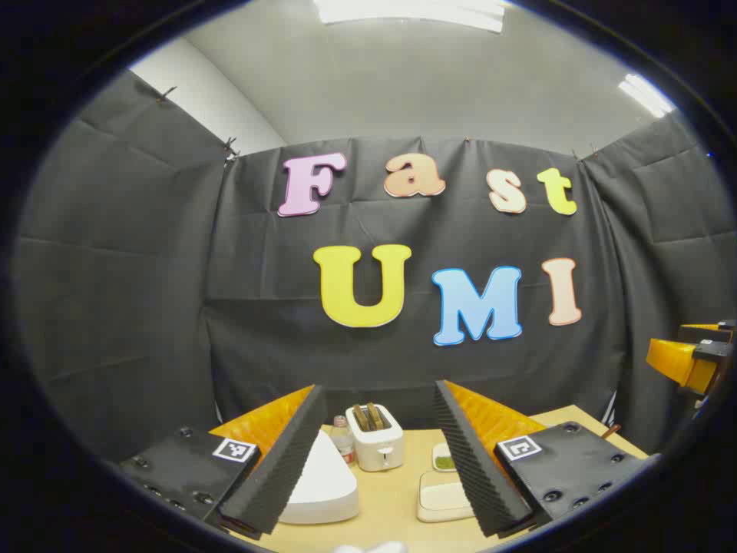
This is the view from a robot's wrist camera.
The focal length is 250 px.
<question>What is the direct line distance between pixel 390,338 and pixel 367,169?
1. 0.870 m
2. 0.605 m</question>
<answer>1.</answer>
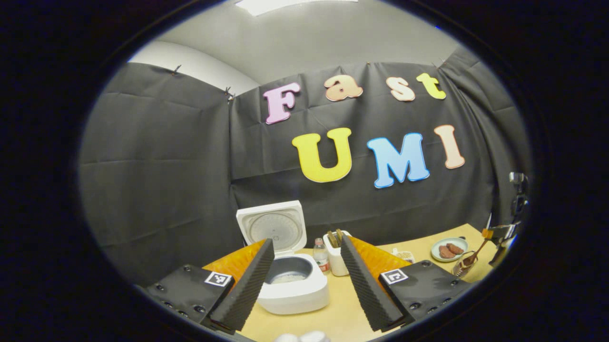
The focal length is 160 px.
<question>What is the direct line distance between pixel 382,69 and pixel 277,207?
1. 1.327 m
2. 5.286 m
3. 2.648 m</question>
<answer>1.</answer>
